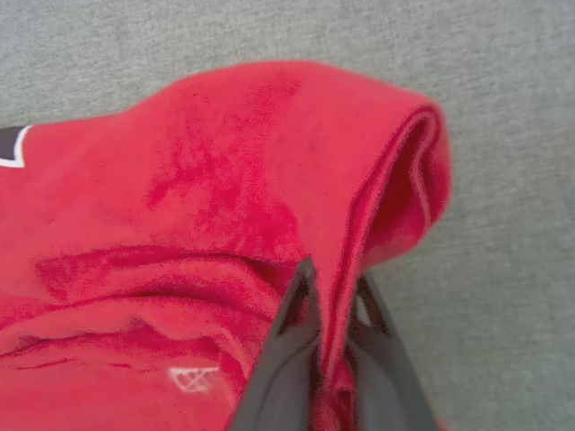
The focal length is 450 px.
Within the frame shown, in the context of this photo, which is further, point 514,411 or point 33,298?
point 33,298

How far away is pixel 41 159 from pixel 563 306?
0.572 ft

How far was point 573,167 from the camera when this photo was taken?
0.410 ft

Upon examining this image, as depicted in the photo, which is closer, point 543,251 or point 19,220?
point 543,251

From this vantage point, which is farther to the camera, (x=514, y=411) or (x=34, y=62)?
(x=34, y=62)

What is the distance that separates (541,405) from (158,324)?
11.9 centimetres

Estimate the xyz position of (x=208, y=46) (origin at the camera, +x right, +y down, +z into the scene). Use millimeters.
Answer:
(-27, -59, 161)

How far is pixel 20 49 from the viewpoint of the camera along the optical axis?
0.185 metres

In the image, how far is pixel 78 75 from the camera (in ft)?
0.574

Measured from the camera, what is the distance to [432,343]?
0.133 meters

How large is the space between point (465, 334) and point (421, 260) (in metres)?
0.027

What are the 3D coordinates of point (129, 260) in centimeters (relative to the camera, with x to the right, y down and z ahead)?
(-5.1, 1.4, 14.6)

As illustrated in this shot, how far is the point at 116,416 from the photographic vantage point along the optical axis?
154 mm

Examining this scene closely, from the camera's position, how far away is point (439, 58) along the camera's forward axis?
0.139 m

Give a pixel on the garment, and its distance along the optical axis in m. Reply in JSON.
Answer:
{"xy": [69, 283], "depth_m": 0.152}

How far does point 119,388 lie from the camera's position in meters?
0.153

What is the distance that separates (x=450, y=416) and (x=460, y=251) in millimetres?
52

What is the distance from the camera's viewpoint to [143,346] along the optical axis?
0.487 feet
